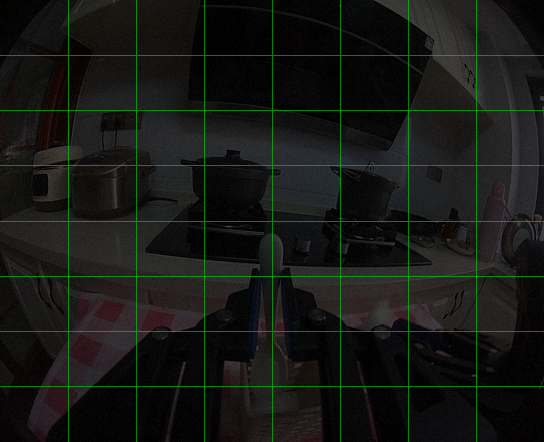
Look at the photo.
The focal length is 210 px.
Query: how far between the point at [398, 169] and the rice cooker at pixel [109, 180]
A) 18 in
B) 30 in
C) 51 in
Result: C
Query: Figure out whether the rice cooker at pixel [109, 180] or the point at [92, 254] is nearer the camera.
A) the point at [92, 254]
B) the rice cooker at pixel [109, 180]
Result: A
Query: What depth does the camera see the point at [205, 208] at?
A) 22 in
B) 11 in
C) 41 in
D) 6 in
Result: A
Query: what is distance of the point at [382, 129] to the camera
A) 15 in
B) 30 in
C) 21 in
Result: B
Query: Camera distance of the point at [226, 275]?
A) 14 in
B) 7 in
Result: A
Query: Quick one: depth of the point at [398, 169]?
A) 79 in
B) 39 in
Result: B
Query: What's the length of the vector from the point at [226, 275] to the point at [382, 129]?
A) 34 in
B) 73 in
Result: A
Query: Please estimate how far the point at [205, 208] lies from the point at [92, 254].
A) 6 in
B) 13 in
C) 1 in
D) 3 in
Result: B
